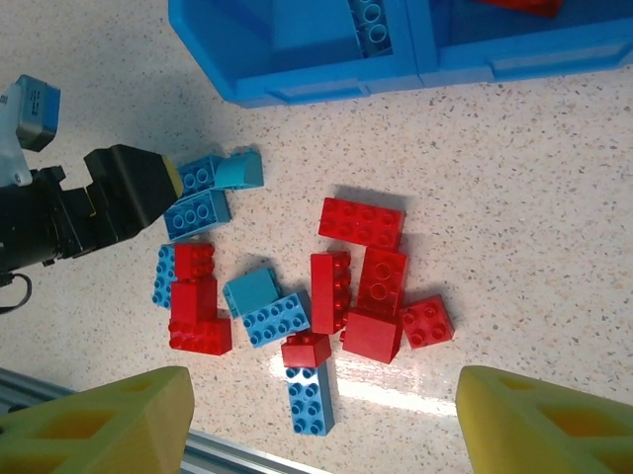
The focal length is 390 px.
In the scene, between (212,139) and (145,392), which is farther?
(212,139)

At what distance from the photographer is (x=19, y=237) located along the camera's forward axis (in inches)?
9.55

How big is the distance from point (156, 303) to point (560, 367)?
14.09 inches

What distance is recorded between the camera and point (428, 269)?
0.30 m

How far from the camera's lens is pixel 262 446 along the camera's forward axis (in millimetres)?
378

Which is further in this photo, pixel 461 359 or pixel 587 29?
pixel 461 359

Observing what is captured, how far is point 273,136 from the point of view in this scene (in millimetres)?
352

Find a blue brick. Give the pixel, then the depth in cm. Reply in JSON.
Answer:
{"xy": [373, 25], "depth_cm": 28.5}

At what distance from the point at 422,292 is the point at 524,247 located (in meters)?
0.08

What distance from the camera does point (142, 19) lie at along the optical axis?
1.346 ft

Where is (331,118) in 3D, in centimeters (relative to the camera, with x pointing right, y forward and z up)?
(1.2, 32.7, 10.3)

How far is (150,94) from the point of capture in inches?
16.20

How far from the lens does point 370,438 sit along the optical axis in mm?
330

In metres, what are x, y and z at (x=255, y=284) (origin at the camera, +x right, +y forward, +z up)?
(-0.055, 0.343, -0.039)

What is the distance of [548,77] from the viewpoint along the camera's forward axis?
0.854 ft

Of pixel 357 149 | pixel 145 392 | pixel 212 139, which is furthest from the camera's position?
pixel 212 139

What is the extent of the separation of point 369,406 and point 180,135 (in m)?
0.32
